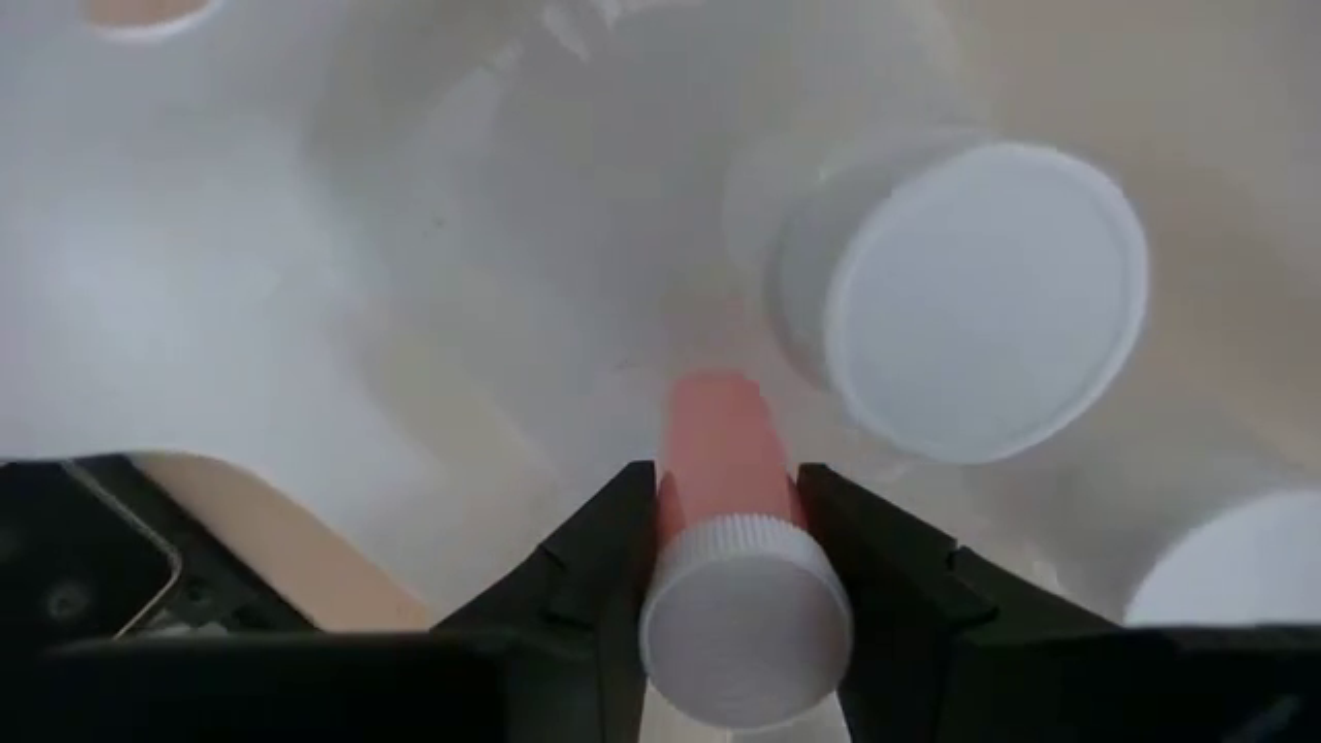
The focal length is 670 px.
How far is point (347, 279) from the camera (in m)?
0.140
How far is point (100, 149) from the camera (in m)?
0.074
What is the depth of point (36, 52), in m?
0.061
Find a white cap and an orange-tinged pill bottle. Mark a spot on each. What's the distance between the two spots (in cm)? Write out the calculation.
White cap: pixel (748, 616), depth ≈ 7.4 cm
Orange-tinged pill bottle: pixel (725, 465), depth ≈ 9.6 cm
Offset in the image plane ≈ 1.4 cm
Depth offset = 9.6 - 7.4 = 2.2 cm
Total distance = √(offset in the image plane² + depth offset²) = √(1.4² + 2.2²) = 2.6 cm
